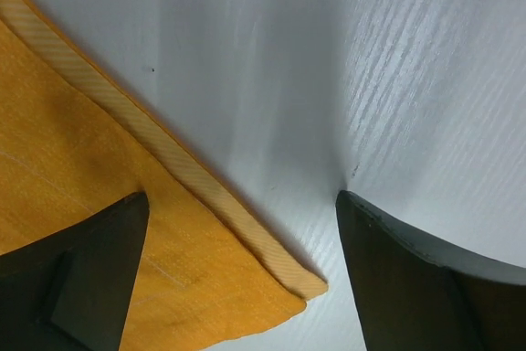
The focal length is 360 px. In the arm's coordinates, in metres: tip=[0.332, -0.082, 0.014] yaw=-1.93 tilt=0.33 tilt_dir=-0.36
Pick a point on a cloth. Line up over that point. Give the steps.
Cloth: at (37, 158)
Spot straight below the gripper: (240, 200)
Error right in the image ≈ -0.077 m
Error up in the image ≈ 0.024 m
Image right, in the arm's axes = (cos(yaw), sin(yaw)) = (cos(-1.93), sin(-1.93)) = (-0.352, -0.936)
Image up, in the arm's axes = (-sin(yaw), cos(yaw)) = (0.936, -0.352)
Move = error right · image right + error up · image up = -0.077 · (-0.352, -0.936) + 0.024 · (0.936, -0.352) = (0.050, 0.064) m
Goal = tip + move = (0.332, -0.082) + (0.050, 0.064) = (0.382, -0.018) m
Distance to move = √(0.050² + 0.064²) = 0.081 m
Lined up to begin with (within 0.02 m)? 0.081 ≥ 0.02, so no
